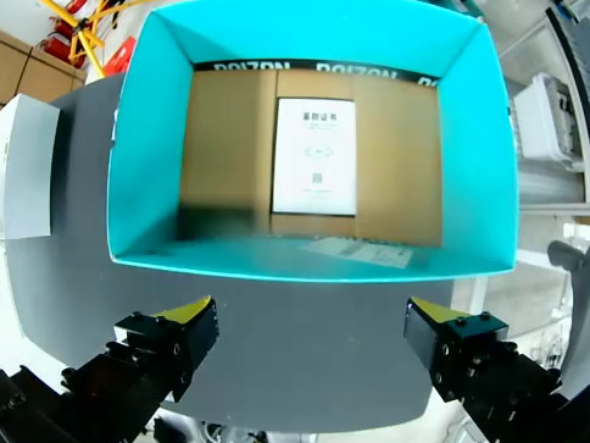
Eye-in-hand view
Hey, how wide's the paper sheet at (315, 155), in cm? 11.0 centimeters wide.
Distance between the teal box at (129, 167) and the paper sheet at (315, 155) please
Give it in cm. Approximately 23.5 centimeters.
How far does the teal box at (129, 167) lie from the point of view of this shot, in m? It's roughly 0.219 meters from the lens.
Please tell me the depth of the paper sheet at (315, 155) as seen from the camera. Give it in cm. Estimated at 34.6 centimeters.
